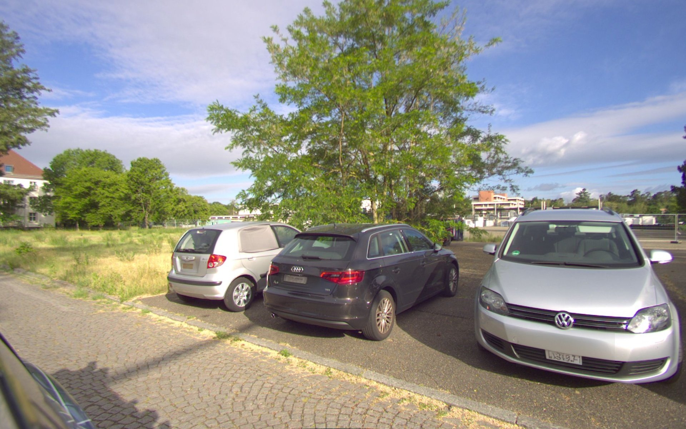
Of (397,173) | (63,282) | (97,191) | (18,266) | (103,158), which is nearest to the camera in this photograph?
(63,282)

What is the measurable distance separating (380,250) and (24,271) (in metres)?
12.9

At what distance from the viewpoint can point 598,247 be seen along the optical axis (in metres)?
4.79

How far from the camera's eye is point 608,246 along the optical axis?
4682 millimetres

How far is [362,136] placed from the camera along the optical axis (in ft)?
31.0

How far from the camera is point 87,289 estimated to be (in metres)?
8.22

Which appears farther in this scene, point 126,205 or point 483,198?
point 126,205

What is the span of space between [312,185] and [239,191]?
3037mm

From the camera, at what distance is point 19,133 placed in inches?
2133

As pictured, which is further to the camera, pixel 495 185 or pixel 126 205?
pixel 126 205

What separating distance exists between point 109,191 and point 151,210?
1426cm

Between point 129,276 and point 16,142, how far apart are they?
186ft

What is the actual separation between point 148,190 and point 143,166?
3.89 m

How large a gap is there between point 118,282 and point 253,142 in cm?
505

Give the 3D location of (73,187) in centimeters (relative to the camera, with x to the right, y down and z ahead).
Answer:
(-4581, -433, 6188)

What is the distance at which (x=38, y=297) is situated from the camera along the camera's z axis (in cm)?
745

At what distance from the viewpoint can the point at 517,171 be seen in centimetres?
1353

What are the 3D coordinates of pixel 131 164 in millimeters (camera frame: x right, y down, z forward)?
(-31736, -7366, 54946)

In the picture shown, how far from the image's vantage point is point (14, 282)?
31.6 ft

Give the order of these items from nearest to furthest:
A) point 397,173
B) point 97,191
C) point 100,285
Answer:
1. point 100,285
2. point 397,173
3. point 97,191

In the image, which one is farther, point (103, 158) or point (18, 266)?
point (103, 158)

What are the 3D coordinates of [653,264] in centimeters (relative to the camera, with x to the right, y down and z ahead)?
(306, 48, 346)

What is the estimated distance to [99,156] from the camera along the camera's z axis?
79536 millimetres
